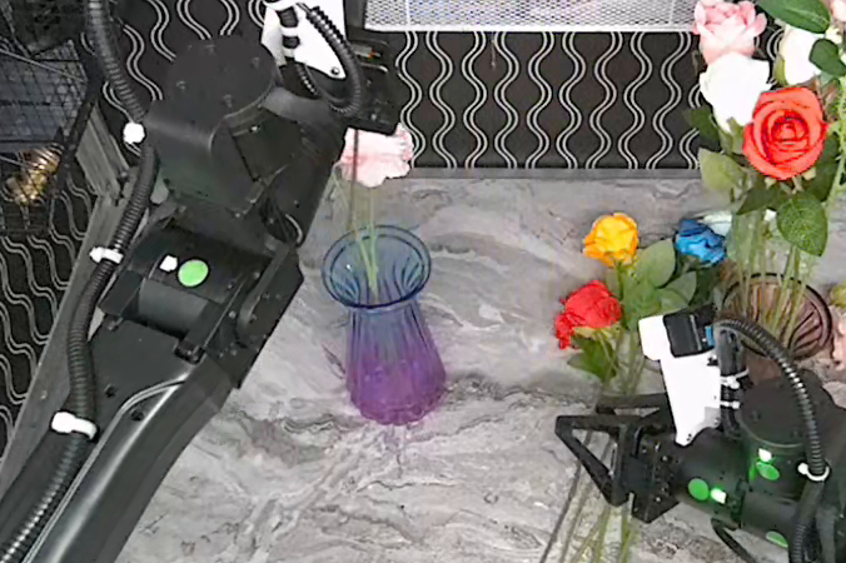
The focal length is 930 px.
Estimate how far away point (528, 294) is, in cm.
112.0
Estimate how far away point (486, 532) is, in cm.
92.0
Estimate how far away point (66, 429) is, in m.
0.45
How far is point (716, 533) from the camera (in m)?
0.66
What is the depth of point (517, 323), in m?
1.07
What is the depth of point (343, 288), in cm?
86.5
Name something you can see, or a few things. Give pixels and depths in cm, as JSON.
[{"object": "pink flower spray stem", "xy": [804, 94], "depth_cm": 63.5}, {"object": "orange red rose stem", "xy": [786, 130], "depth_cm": 63.6}]
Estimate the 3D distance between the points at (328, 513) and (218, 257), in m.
0.51
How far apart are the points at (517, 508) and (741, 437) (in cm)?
42.3
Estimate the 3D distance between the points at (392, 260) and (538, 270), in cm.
27.9
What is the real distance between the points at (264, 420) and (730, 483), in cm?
55.0
